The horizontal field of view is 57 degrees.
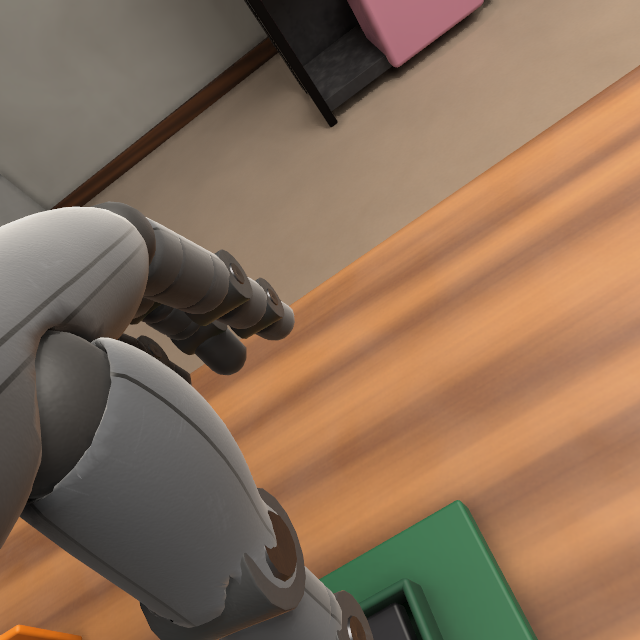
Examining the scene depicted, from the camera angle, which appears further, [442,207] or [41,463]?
[442,207]

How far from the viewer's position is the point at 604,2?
171.3 cm

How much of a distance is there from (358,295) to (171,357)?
1577 mm

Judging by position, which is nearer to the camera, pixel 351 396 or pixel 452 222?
pixel 351 396

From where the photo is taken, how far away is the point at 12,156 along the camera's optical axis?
2657mm

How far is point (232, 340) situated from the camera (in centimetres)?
21.5

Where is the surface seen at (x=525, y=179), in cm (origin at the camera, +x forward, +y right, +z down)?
(36.3, 12.8, -8.7)

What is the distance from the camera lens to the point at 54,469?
0.079 m

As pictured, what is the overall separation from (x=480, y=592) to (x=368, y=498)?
7.7 centimetres

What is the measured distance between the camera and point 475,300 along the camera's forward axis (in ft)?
1.094

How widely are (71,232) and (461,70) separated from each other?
2.021 m

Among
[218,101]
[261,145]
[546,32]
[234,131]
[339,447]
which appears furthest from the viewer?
[218,101]

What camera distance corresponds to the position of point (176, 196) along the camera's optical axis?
2.440 m

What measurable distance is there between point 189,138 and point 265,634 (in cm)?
278.3

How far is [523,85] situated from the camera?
170.1 cm

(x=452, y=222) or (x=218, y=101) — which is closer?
(x=452, y=222)

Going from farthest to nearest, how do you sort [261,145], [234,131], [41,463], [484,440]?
[234,131]
[261,145]
[484,440]
[41,463]

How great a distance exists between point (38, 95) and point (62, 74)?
0.469 feet

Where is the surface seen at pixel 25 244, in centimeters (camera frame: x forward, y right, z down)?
(9.3, -4.7, -1.2)

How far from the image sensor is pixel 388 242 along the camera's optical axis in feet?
1.297

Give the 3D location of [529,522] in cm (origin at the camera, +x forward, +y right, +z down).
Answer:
(25.6, 9.2, 8.9)

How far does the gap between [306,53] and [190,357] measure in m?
1.261

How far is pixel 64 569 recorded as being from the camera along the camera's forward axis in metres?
0.388
